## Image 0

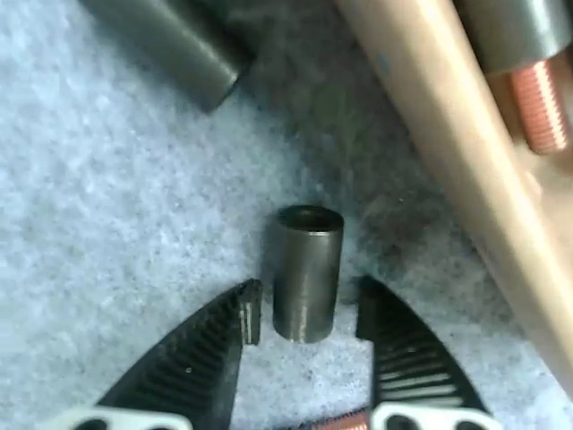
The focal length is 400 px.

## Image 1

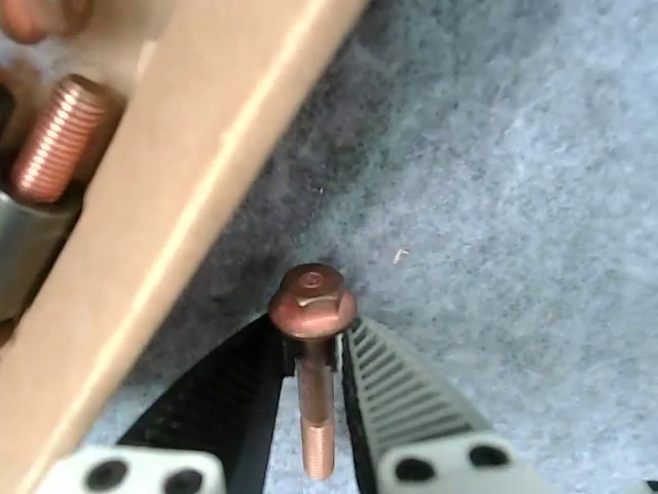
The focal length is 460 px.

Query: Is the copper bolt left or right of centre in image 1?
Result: Left
